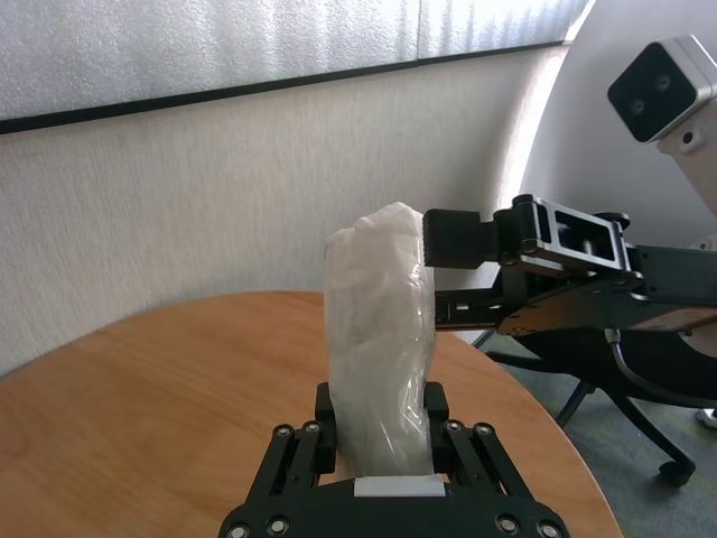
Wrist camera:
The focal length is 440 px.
Q1. Please report the distance between the lens and point (287, 517). Give it in millimetres.
A1. Roughly 98 mm from the viewpoint.

Q2. Camera-to-point (453, 311) range? Give it in millimetres.
A2. Depth: 221 mm.

Q3. Distance of point (400, 262) from the lens? Give it in millimetres.
A3. It's roughly 166 mm from the lens.

Q4. Camera distance of point (696, 311)? Give it in millimetres.
A4. About 176 mm from the camera.

Q5. Tell me how far into the scene point (260, 407) sits, measured from the camera. Give it in millimetres.
A5. 422 mm, roughly.

Q6. How far from the camera would you say point (632, 44) is? Give it in millimetres.
A6. Around 1038 mm.

